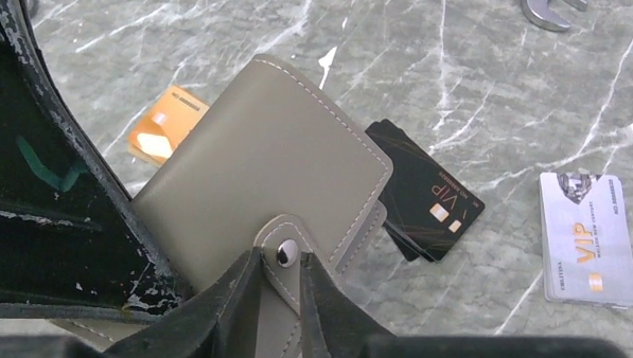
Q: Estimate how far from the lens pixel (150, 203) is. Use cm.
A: about 13.4 cm
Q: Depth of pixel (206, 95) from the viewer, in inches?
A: about 13.7 in
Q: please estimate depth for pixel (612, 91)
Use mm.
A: about 361 mm
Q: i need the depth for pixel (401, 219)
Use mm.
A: about 311 mm
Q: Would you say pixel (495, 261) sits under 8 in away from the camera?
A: no
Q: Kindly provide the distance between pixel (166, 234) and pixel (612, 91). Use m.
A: about 0.361 m
